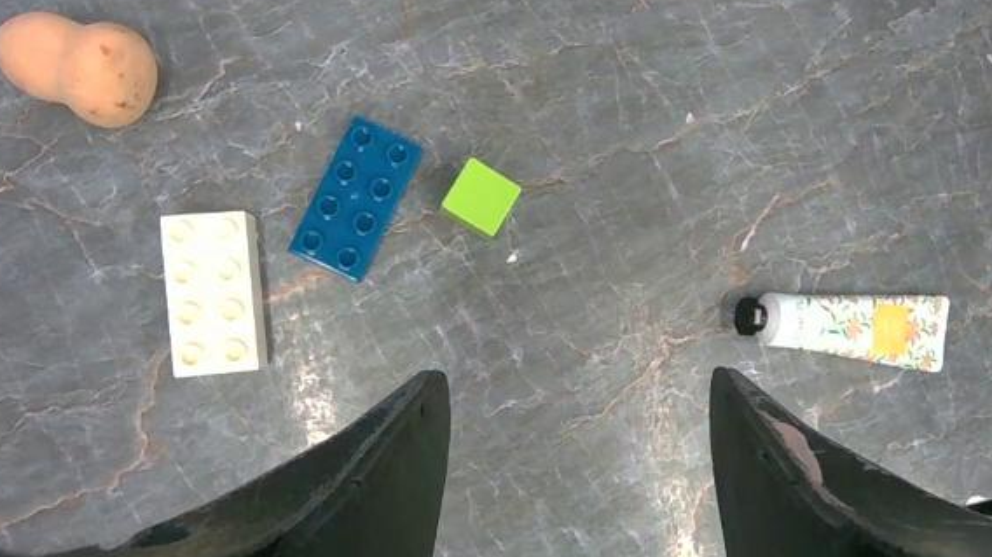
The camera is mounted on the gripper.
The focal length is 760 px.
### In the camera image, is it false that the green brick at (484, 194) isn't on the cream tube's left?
yes

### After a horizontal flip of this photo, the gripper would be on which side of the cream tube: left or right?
right

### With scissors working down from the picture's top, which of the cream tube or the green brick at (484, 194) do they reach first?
the green brick

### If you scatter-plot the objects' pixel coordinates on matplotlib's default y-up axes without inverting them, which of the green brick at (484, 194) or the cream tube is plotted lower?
the green brick

